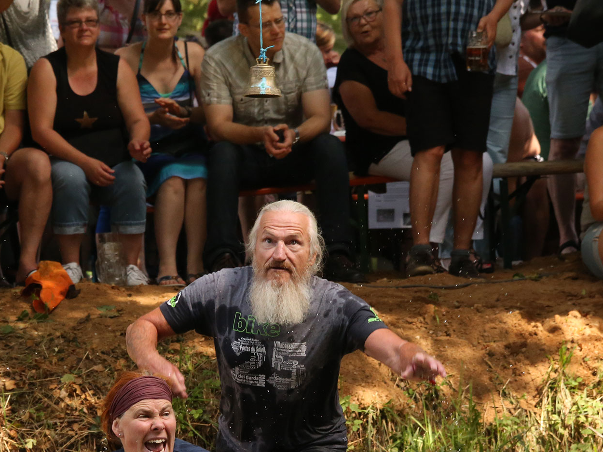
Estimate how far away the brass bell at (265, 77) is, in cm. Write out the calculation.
Edges: (243, 94), (282, 94)
Real span ~ 29.6 cm
Apparent span = 282 - 243 = 39 px
Focal length ~ 2440 px
Depth = focal length * real span / apparent span = 2440 * 29.6 / 39 = 1851.9 cm
